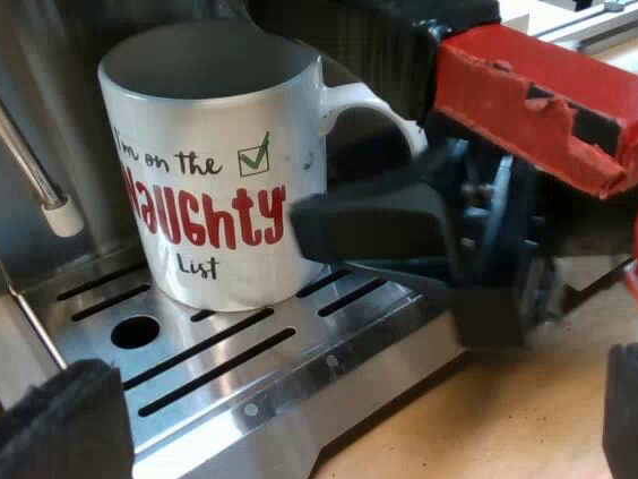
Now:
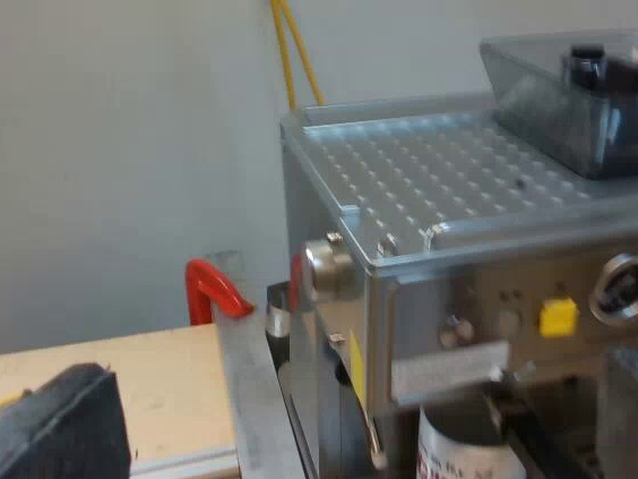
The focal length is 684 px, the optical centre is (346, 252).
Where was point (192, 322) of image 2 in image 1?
out of view
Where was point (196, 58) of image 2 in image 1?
out of view
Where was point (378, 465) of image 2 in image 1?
[66, 233]
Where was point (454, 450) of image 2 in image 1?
[180, 119]
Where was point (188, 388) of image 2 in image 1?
out of view
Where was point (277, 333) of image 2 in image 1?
out of view
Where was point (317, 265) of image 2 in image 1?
out of view
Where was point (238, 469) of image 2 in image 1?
out of view
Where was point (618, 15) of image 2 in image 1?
out of view
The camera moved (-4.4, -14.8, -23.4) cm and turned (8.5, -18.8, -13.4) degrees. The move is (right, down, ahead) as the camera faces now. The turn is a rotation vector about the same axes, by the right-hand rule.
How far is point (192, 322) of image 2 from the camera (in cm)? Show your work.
In image 1: out of view, so can't triangulate
Depth ~ 87.2 cm
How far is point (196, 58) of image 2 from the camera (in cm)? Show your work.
In image 1: out of view, so can't triangulate
Depth ~ 85.0 cm
